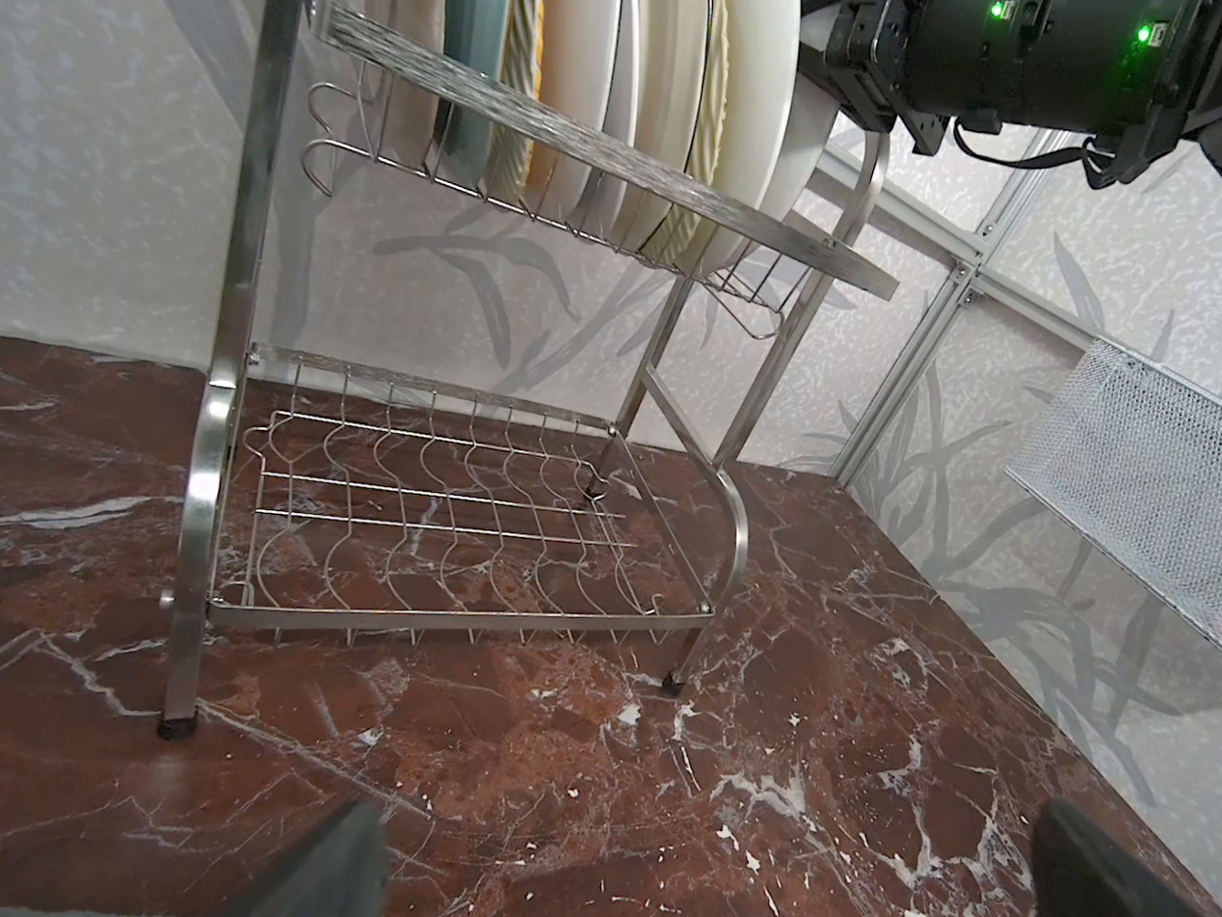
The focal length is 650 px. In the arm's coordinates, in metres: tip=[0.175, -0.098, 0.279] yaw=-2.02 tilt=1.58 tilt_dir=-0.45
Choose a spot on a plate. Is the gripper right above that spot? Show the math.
Plate: pixel (574, 27)
Going straight down, the gripper lands: below the picture
Offset right in the picture ≈ -0.099 m
Offset up in the picture ≈ 0.245 m
Picture right, in the arm's axes = (cos(yaw), sin(yaw)) = (cos(-2.02), sin(-2.02)) = (-0.434, -0.901)
Picture up, in the arm's axes = (-sin(yaw), cos(yaw)) = (0.901, -0.434)
Move = offset right · picture right + offset up · picture up = -0.099 · (-0.434, -0.901) + 0.245 · (0.901, -0.434) = (0.264, -0.017) m
New position = tip + move = (0.175, -0.098) + (0.264, -0.017) = (0.439, -0.115) m
Distance to move = √(0.264² + (-0.017)²) = 0.265 m
Lined up (within 0.02 m)? 0.265 ≥ 0.02, so no
